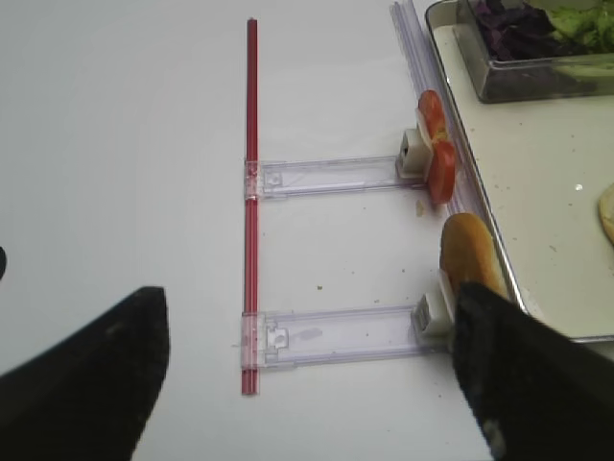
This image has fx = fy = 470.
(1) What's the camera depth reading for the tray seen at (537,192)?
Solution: 14.4 in
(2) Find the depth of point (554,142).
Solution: 15.4 in
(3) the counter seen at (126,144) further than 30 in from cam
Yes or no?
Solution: no
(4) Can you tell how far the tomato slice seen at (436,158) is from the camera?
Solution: 13.0 in
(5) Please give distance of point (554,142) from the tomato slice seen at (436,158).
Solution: 5.1 in
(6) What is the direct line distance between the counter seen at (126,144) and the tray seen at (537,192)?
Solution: 13.2 in
